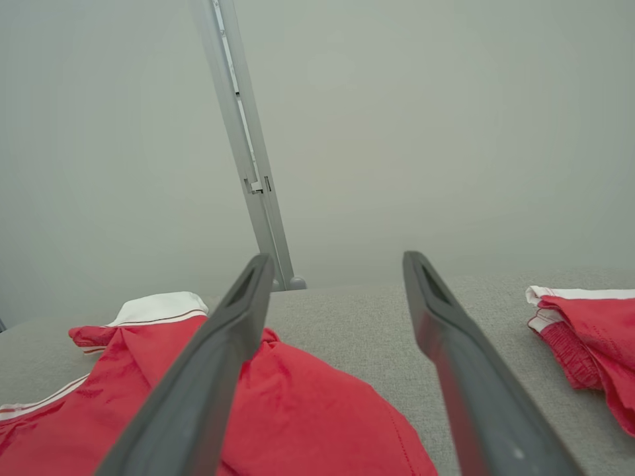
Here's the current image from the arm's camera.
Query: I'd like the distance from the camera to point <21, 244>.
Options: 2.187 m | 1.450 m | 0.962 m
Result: 0.962 m
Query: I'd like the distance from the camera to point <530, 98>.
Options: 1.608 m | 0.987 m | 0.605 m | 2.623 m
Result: 0.605 m
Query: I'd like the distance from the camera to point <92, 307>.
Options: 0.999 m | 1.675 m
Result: 0.999 m
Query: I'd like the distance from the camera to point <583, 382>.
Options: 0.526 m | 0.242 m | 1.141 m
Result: 0.242 m
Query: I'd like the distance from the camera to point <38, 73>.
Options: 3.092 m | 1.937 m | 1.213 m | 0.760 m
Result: 0.760 m
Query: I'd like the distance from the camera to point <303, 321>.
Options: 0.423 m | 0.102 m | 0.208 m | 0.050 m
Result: 0.423 m
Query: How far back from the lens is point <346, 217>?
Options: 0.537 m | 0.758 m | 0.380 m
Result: 0.758 m
